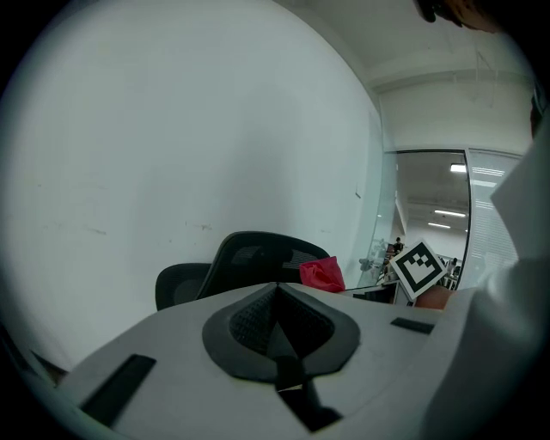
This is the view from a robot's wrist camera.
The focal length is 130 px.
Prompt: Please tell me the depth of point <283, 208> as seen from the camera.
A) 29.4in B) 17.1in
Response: B

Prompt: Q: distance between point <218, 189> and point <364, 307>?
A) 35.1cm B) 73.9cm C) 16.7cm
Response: A

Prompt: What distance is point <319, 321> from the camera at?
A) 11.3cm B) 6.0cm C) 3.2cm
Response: B

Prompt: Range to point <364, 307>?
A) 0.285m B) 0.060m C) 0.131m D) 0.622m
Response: B

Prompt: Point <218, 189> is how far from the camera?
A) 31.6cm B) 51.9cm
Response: A

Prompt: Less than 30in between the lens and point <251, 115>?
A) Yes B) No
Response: A

